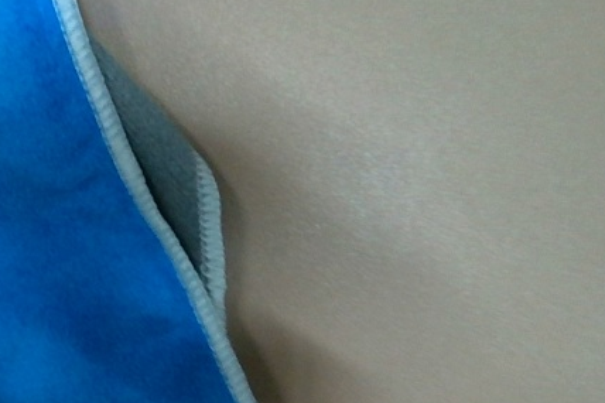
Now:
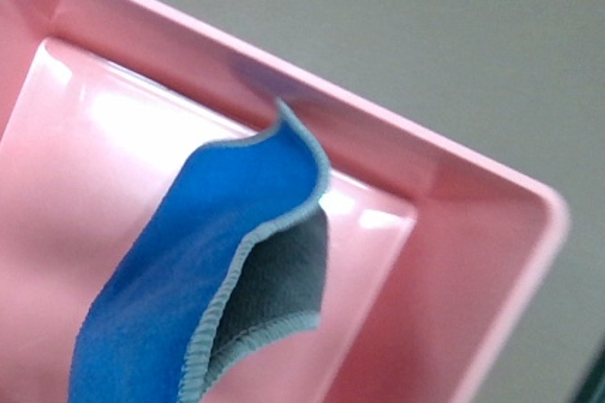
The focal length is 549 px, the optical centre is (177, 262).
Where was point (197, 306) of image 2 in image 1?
moved
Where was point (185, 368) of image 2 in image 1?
moved
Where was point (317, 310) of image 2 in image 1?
moved
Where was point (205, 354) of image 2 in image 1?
moved
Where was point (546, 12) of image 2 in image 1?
out of view
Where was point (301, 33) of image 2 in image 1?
out of view
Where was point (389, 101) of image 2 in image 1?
out of view
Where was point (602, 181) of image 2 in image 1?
out of view
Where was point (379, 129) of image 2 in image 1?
out of view
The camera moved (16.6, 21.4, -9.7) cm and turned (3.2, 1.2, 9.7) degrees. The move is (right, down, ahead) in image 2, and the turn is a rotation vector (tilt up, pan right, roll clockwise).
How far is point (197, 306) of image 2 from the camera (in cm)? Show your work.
Same point in image 1: it moved, so can't triangulate
Depth ≈ 14.5 cm
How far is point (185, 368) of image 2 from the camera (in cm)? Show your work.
Same point in image 1: it moved, so can't triangulate
Depth ≈ 13.7 cm
